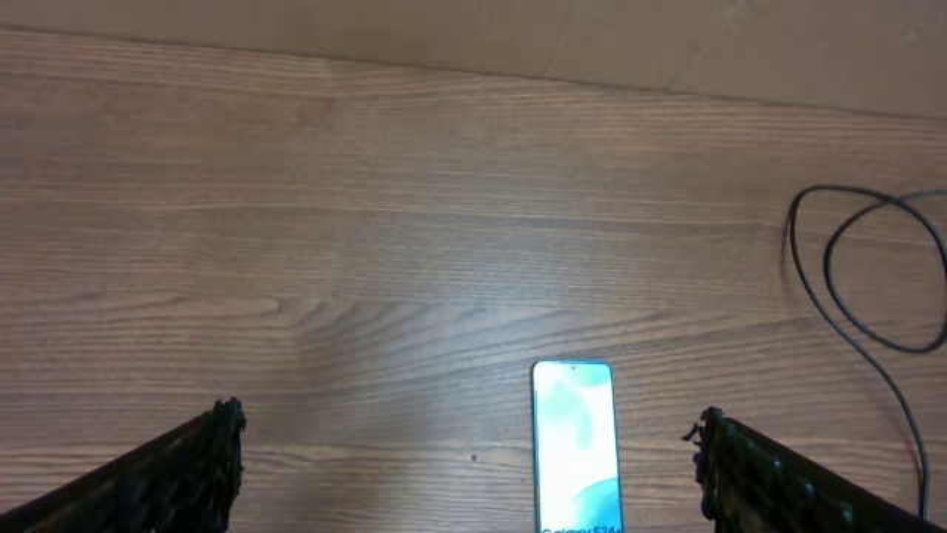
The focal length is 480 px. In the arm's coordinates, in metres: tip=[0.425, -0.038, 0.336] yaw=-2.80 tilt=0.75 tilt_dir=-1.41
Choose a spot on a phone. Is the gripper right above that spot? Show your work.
Phone: pixel (573, 385)
Spot straight below the gripper: (408, 412)
Gap right in the image: about 0.148 m
Gap up in the image: about 0.024 m
Image right, in the arm's axes = (cos(yaw), sin(yaw)) = (cos(-2.80), sin(-2.80)) = (-0.942, -0.335)
Image up, in the arm's axes = (-sin(yaw), cos(yaw)) = (0.335, -0.942)
Move = gap right * image right + gap up * image up = 0.148 * (-0.942, -0.335) + 0.024 * (0.335, -0.942) = (-0.131, -0.072) m
Goal = tip + move = (0.425, -0.038) + (-0.131, -0.072) = (0.294, -0.110) m
Distance to move = sqrt((-0.131)^2 + (-0.072)^2) = 0.149 m
Lined up (within 0.02 m)? 0.149 >= 0.02, so no
